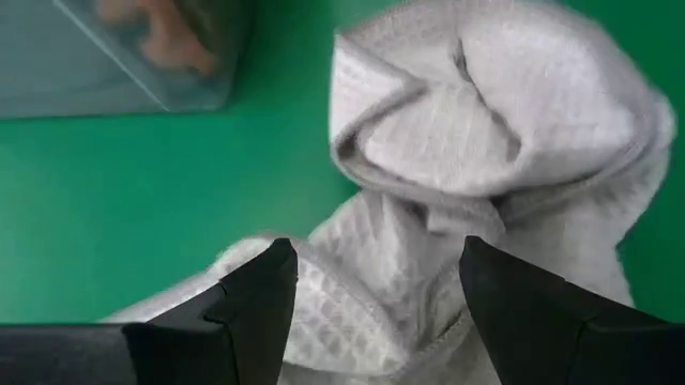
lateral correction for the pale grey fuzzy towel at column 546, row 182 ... Right.
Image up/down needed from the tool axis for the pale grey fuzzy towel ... Up.
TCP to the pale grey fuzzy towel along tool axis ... 1.6 cm.
